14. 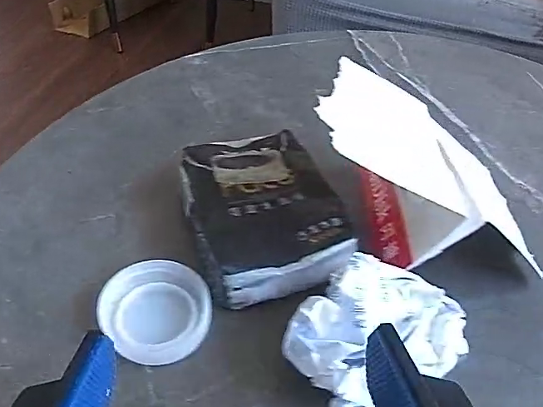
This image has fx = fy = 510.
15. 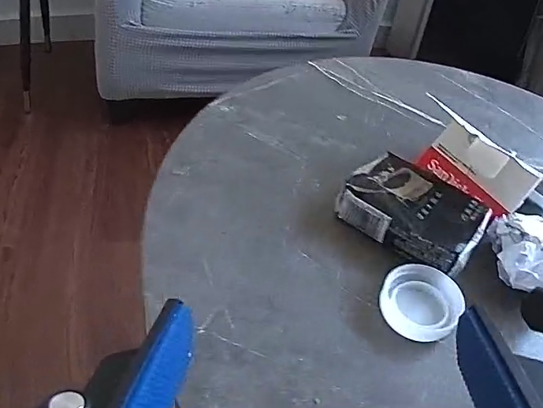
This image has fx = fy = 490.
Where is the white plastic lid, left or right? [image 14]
Left.

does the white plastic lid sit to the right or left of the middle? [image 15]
Right.

